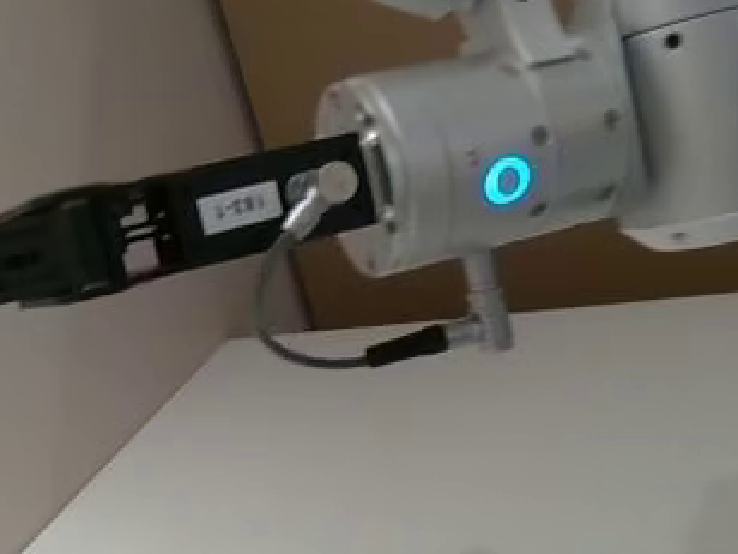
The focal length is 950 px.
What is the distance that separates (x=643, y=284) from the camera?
0.847 meters

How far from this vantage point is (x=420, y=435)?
25.71 inches

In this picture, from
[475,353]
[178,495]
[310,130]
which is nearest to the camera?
[178,495]

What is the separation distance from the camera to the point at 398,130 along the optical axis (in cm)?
25.5

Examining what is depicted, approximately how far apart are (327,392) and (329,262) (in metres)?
0.260

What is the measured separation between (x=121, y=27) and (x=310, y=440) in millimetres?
375

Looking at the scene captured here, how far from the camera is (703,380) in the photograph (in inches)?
25.62

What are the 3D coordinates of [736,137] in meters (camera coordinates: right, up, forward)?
(0.104, 0.039, 0.282)

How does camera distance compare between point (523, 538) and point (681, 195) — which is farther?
point (523, 538)

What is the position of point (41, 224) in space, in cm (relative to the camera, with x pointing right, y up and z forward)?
(-7.3, 1.2, 20.5)

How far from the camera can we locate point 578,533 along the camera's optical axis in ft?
1.718

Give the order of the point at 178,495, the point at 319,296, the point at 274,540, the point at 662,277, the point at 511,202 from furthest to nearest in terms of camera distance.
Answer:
the point at 319,296, the point at 662,277, the point at 178,495, the point at 274,540, the point at 511,202

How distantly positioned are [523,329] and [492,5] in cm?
52.4

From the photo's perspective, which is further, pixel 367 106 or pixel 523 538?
pixel 523 538

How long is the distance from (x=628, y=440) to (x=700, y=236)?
1.094 ft

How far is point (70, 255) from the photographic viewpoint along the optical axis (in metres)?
0.207

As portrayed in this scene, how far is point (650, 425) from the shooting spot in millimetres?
612

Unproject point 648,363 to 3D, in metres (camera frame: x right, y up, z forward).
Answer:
(0.196, -0.062, 0.688)

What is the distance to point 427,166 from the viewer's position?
256mm

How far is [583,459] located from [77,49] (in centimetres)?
47.9

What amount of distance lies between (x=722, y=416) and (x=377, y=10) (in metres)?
0.449

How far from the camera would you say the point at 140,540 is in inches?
23.75

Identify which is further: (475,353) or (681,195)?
(475,353)
